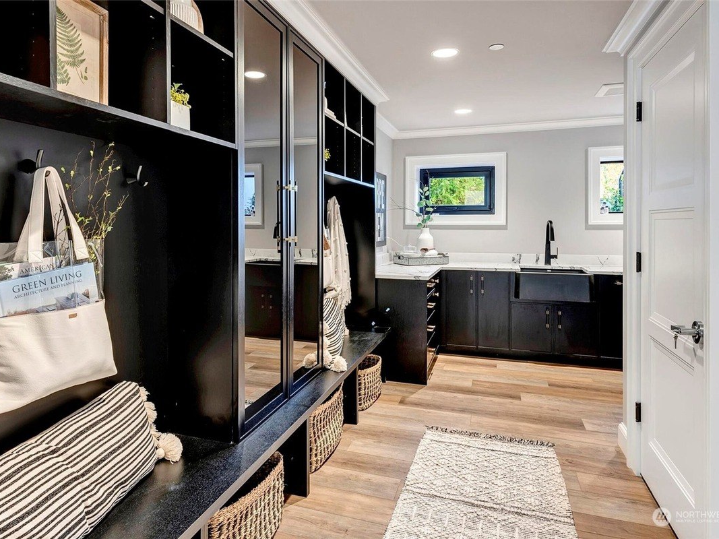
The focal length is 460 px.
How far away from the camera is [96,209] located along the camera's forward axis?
1.55 m

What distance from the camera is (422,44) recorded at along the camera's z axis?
2.80 m

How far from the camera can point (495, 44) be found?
281 centimetres

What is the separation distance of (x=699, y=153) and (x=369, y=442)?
2171mm

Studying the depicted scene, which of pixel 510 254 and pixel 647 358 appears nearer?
pixel 647 358

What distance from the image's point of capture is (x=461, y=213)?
17.5 feet

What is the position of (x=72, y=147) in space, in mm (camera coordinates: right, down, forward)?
(-924, -393, 1455)

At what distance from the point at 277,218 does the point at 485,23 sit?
1550 millimetres

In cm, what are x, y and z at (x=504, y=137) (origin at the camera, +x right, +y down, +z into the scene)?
(158, -144, 512)

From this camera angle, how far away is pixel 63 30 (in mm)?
1188

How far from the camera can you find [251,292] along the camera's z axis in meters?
1.99

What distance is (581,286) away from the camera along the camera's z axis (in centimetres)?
440

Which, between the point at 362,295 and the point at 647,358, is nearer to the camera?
the point at 647,358

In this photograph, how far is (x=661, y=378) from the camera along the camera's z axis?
2.23 m

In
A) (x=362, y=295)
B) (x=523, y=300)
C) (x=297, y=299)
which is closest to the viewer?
(x=297, y=299)

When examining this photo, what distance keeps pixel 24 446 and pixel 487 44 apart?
9.62 feet

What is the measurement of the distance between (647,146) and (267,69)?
1.89 metres

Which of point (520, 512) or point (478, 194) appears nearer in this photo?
point (520, 512)

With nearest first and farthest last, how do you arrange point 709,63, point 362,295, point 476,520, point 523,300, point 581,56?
point 709,63, point 476,520, point 581,56, point 362,295, point 523,300

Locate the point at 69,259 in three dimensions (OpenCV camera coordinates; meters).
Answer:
(-0.87, -0.03, 1.36)

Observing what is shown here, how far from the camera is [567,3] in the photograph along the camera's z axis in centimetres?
232

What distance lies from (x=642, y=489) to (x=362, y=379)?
169cm

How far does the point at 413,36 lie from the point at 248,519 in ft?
8.43
